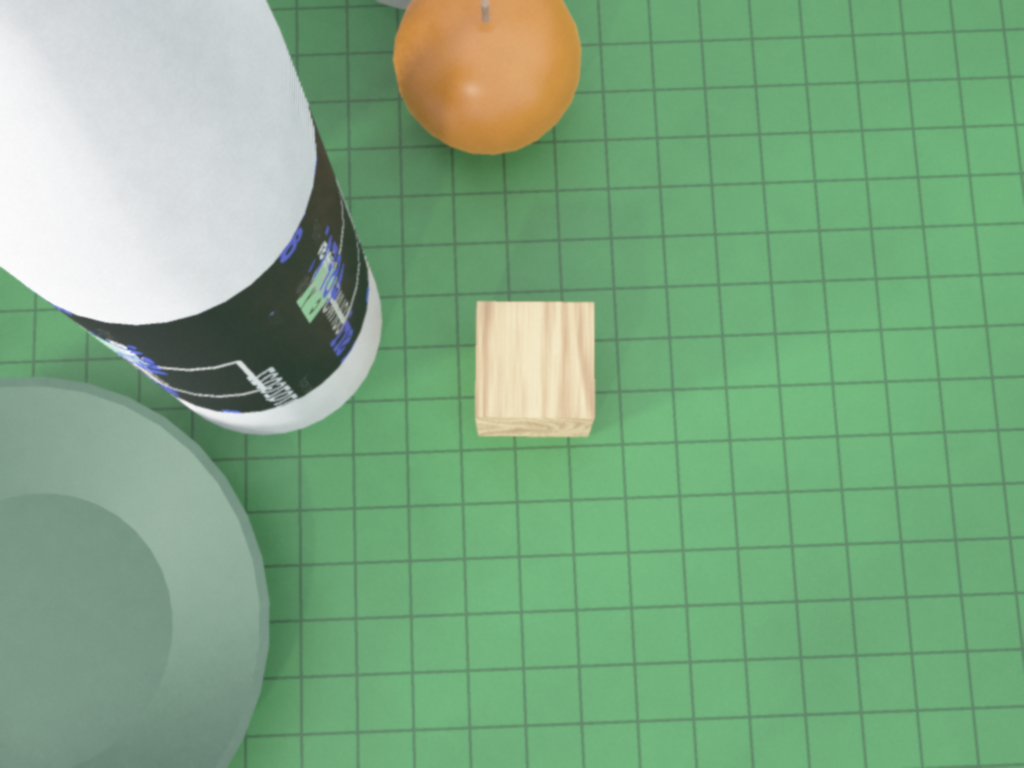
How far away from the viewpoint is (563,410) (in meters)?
0.40

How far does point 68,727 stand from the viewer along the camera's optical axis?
41.4 cm

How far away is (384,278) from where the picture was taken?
0.45 metres

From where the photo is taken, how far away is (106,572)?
42.4cm

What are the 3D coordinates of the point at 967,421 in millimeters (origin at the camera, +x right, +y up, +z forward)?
(149, -12, 437)

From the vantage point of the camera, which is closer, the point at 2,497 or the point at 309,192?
the point at 309,192

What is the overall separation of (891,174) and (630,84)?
0.09m

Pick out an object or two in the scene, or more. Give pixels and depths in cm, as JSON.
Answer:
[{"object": "block", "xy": [534, 368], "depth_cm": 40.4}]

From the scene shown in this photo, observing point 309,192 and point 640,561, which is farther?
point 640,561

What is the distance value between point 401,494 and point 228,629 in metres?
0.07

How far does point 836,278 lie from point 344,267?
0.18m

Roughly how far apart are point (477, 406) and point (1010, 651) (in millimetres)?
187

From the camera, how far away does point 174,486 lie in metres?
0.42

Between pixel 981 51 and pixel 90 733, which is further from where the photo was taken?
pixel 981 51

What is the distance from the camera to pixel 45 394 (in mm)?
416

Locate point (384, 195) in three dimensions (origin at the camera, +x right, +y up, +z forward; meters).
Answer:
(-0.043, 0.064, 0.452)

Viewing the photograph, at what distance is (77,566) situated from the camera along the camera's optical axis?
0.42 metres

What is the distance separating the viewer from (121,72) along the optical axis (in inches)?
8.72
